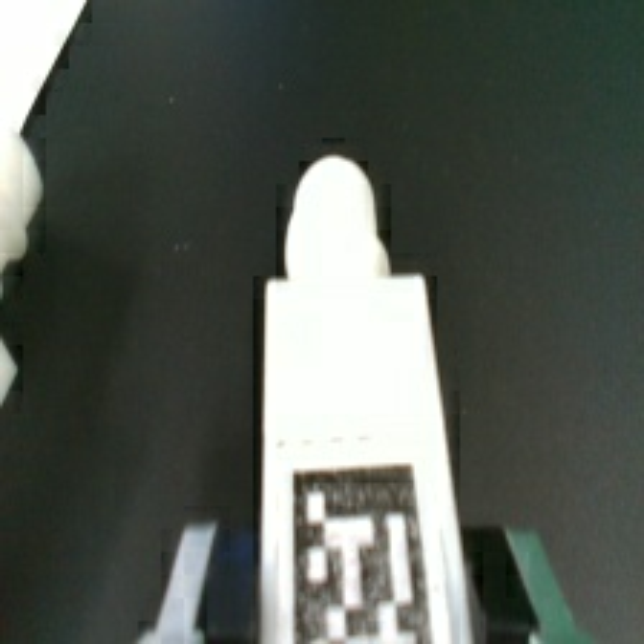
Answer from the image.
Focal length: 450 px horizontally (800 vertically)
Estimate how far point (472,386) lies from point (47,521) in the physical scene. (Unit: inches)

That's roughly 3.9 inches.

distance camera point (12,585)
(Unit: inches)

I'd estimate 3.7 inches.

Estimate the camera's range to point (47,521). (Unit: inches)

3.9 inches.

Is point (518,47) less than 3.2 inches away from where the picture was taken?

Nope.

